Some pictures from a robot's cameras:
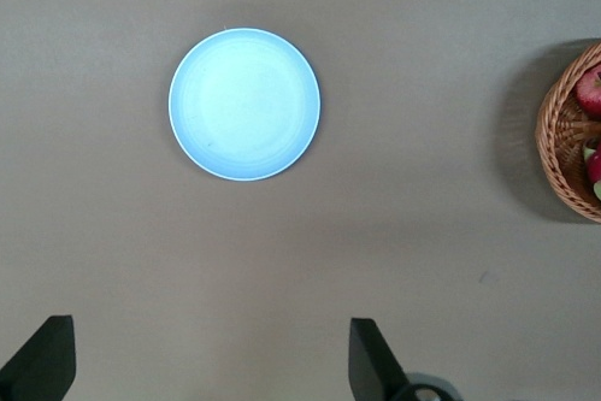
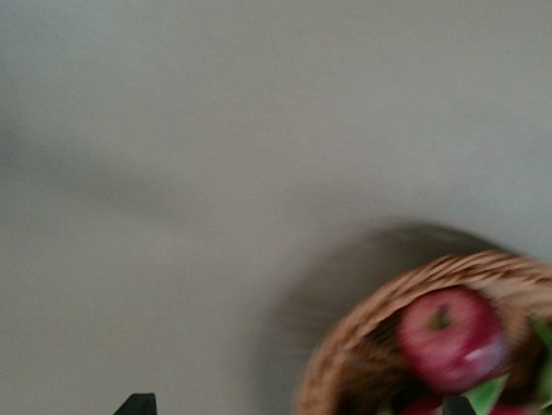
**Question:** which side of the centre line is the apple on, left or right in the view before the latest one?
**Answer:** right

